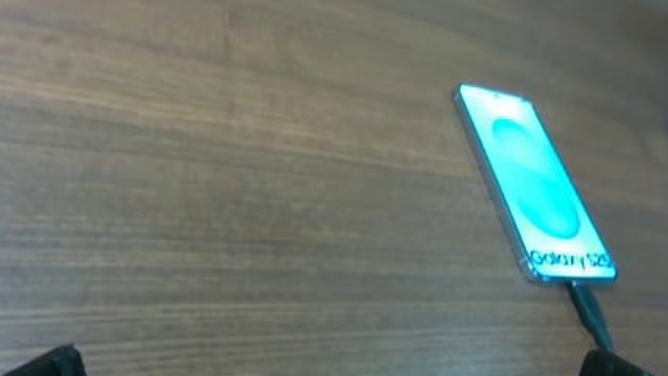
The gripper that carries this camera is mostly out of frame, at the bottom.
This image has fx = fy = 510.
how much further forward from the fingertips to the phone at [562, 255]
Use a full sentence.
Depth-wise, along the approach, the phone at [562, 255] lies in front of the fingers by 17.1 cm.
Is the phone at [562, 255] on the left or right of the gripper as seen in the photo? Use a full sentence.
Measured against the claw, the phone at [562, 255] lies right.
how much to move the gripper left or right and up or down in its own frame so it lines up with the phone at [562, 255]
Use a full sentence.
The in-plane displacement from the gripper axis to the phone at [562, 255] amounts to 12.7 cm right and 8.4 cm down.
